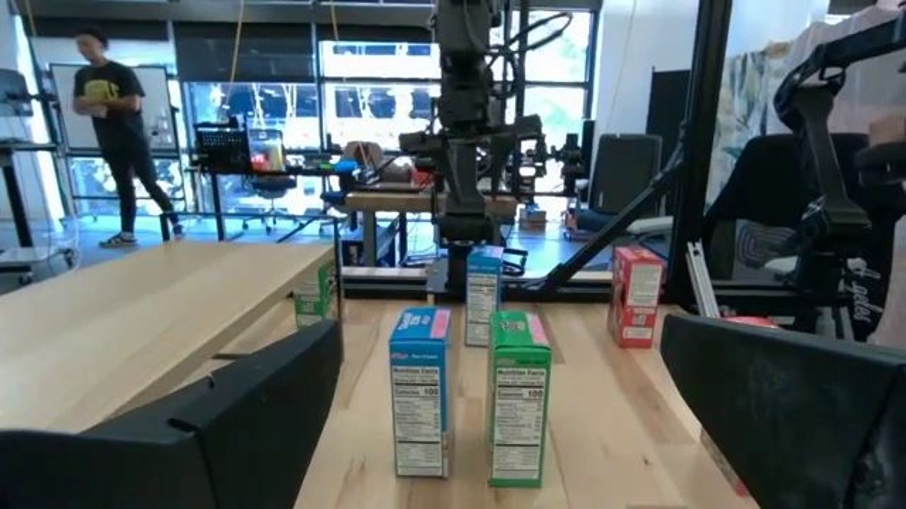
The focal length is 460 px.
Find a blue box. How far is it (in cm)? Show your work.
Position in the image: (422, 369)
Edge pixels: (421, 307), (421, 475)
Size in pixels = 475 − 307 = 168 px
Physical size ≈ 14.1 cm
Depth = focal length × physical size ÷ size in pixels = 460 × 14.1 ÷ 168 = 38.6 cm
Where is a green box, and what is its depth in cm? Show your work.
Position in the image: (520, 358)
Edge pixels: (487, 397), (546, 400)
Size in pixels = √((546 − 487)² + (400 − 397)²) = 59 px
Physical size ≈ 4.6 cm
Depth = focal length × physical size ÷ size in pixels = 460 × 4.6 ÷ 59 = 35.9 cm
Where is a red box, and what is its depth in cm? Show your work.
Position in the image: (637, 263)
Edge pixels: (611, 296), (658, 299)
Size in pixels = √((658 − 611)² + (299 − 296)²) = 47 px
Physical size ≈ 6.4 cm
Depth = focal length × physical size ÷ size in pixels = 460 × 6.4 ÷ 47 = 62.6 cm
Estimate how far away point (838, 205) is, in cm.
77.7
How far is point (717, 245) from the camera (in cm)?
179.2
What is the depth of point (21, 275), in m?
3.769
